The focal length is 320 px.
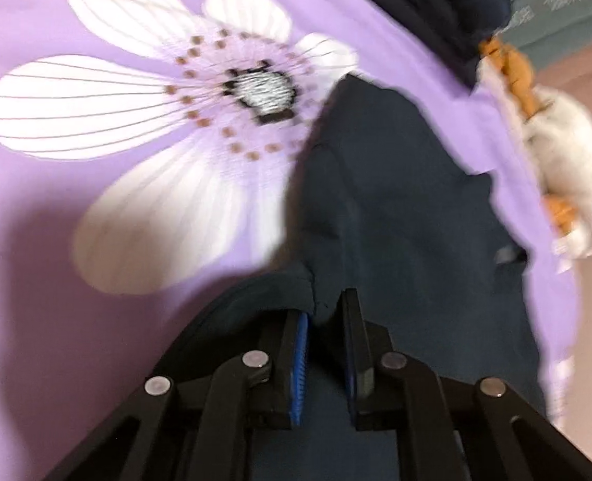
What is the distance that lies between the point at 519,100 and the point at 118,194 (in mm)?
665

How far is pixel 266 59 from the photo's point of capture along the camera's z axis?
0.534ft

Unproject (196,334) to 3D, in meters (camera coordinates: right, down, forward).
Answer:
(-0.034, 0.031, 0.101)

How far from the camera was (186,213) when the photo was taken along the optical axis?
12.0 cm

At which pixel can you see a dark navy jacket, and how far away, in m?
[412,211], 0.197 m

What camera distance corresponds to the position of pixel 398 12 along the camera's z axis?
263 mm

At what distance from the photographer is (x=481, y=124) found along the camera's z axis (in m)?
0.354

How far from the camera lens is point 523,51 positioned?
705mm

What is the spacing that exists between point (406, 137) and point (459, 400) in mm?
191

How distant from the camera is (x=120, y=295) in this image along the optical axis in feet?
0.328

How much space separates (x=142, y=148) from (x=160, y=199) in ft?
0.072

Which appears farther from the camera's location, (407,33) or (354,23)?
(407,33)

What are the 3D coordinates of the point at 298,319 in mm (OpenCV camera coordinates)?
(0, 26, 103)

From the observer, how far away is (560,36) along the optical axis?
582 mm

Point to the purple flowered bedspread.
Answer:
[68,23]

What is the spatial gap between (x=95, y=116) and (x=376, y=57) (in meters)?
0.235

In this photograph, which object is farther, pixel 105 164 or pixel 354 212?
pixel 354 212

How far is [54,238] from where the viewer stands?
87 millimetres
